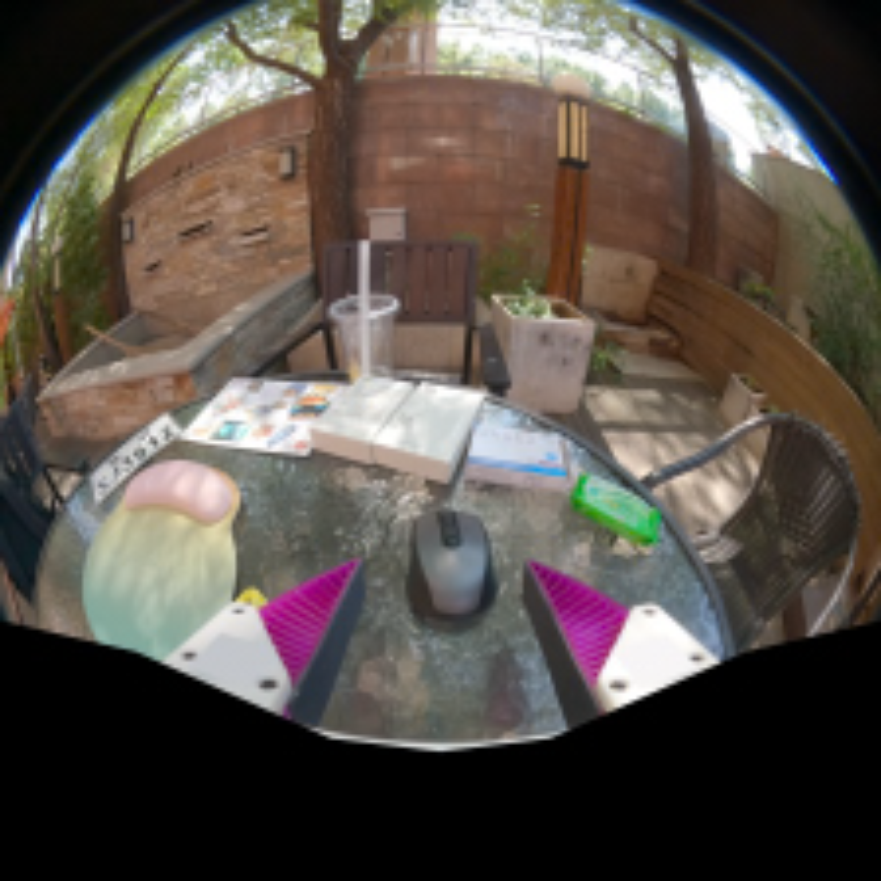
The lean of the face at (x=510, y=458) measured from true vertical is 89 degrees.
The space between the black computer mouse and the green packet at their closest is 0.09 metres.
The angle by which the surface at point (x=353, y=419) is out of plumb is 88 degrees.
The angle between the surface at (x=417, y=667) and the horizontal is 0 degrees.
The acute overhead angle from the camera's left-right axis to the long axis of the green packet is 39 degrees.
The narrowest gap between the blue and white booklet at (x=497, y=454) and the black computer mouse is 0.06 metres.
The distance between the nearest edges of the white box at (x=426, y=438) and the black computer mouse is 0.06 metres.
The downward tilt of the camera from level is 39 degrees.
